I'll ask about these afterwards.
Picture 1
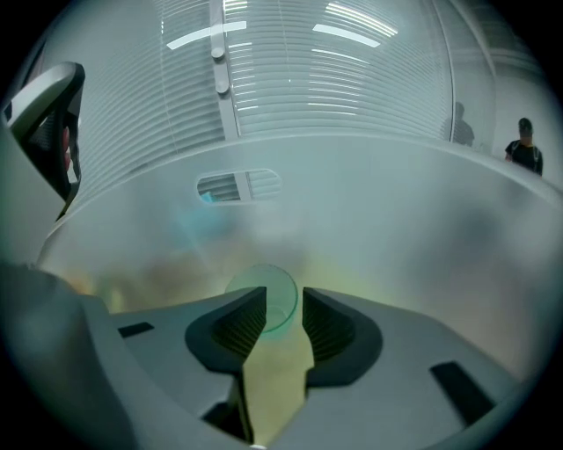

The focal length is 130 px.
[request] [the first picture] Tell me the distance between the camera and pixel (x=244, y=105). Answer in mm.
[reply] 254
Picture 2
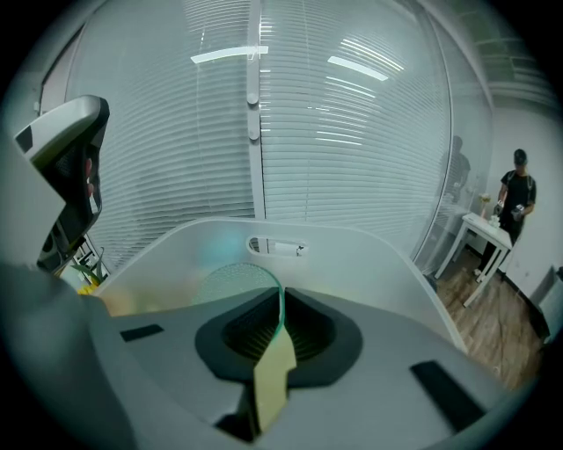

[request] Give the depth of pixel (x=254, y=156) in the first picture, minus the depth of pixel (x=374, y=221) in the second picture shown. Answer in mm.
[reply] -190
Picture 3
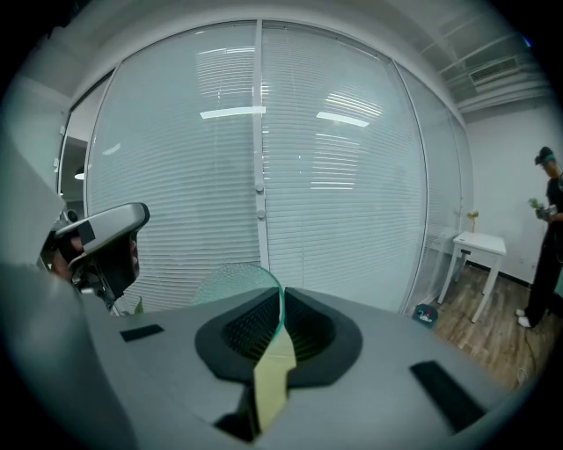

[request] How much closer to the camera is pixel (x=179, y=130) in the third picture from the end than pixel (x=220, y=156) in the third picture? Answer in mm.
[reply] 170
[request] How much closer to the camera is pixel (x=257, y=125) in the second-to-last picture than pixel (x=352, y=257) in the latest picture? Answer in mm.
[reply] 270
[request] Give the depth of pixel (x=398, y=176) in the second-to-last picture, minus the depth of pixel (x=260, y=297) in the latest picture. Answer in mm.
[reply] 331
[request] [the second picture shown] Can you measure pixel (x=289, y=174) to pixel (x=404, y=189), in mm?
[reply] 507
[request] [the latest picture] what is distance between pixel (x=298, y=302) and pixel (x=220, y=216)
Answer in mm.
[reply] 456
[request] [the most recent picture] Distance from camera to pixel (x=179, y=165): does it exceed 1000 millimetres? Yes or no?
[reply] No
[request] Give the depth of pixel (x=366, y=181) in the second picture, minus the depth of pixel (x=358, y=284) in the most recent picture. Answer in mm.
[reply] -176
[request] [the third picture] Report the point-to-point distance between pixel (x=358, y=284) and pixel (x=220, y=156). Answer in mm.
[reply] 844
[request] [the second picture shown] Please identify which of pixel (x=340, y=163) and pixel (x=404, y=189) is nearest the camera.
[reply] pixel (x=340, y=163)
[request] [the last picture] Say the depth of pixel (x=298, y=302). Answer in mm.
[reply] 83
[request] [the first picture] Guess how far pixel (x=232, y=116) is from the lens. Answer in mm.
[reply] 253
